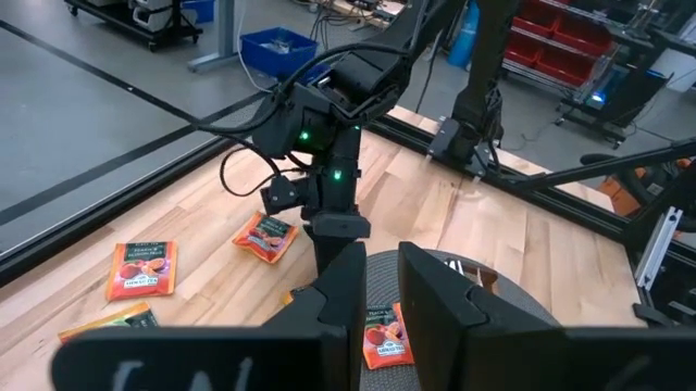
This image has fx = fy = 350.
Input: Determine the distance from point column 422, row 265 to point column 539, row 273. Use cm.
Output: 56.3
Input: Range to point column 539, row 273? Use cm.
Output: 56.1
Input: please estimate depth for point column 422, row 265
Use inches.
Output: 3.4
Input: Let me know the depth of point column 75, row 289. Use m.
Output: 0.368
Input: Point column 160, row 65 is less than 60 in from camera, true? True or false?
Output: false
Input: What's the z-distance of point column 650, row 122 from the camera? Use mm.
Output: 3746
